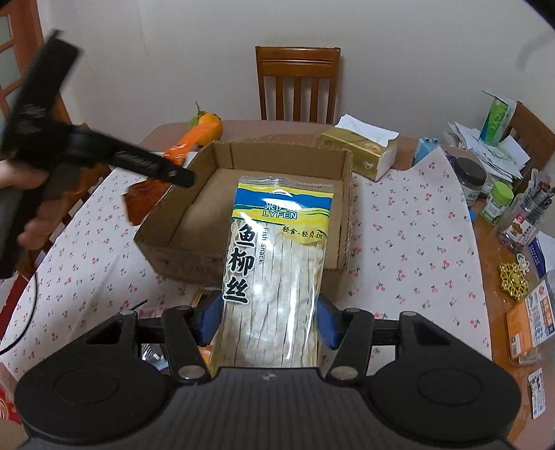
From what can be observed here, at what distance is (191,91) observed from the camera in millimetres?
1264

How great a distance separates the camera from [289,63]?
102.4 centimetres

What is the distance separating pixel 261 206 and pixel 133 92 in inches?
65.58

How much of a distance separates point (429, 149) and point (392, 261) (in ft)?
0.843

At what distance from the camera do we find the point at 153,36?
39.87 inches

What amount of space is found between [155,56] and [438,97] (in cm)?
151.2

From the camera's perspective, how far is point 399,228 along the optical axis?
38.6cm

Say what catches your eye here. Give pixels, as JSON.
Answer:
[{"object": "clear fish snack packet", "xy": [278, 273]}, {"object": "orange pouch", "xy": [177, 151]}]

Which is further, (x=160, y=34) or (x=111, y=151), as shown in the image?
(x=160, y=34)

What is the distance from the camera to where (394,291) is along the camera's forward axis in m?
0.312

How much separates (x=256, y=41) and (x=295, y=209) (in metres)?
1.234

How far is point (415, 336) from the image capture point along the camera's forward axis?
7.7 cm

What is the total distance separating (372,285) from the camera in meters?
0.319

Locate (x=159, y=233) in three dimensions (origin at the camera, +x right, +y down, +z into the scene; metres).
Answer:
(-0.165, 0.010, 0.335)

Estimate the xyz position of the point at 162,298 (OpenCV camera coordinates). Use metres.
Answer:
(-0.156, 0.098, 0.317)

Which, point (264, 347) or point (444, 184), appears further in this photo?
point (444, 184)

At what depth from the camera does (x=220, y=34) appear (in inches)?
39.39

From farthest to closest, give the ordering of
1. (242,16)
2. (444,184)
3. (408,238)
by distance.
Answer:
(242,16) > (444,184) > (408,238)
